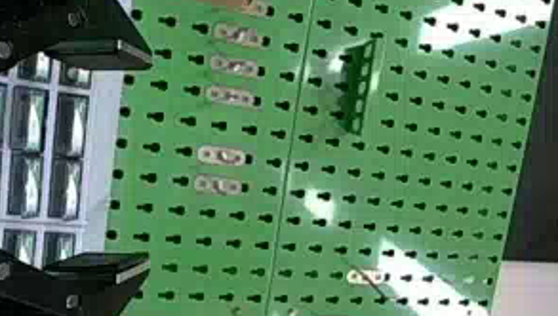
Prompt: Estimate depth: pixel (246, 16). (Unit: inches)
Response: 27.3 in or so.

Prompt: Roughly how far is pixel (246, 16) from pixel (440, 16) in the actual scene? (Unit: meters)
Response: It's about 0.362 m.

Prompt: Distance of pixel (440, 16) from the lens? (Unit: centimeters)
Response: The depth is 74.5 cm.

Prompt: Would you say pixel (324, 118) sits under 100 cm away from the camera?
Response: Yes

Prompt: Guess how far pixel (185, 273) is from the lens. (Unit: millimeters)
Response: 725 mm from the camera.

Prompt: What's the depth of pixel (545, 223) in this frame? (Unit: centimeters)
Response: Its depth is about 135.5 cm.

